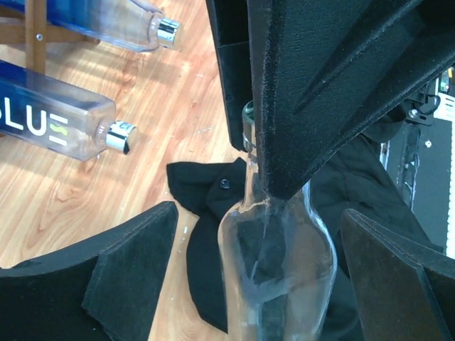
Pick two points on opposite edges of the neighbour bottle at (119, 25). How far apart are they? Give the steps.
Physical size ~ 14.9 cm
Edges: (59, 25), (180, 25)
Size in pixels = 180 - 59 = 121 px
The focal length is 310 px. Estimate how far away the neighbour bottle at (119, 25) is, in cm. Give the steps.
Distance from the camera = focal length * physical size / size in pixels = 310 * 14.9 / 121 = 38.2 cm
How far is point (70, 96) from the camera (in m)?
0.316
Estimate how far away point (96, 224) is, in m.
0.370
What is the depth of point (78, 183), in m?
0.383
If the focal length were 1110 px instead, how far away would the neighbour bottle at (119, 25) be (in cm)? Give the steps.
Distance from the camera = focal length * physical size / size in pixels = 1110 * 14.9 / 121 = 136.7 cm
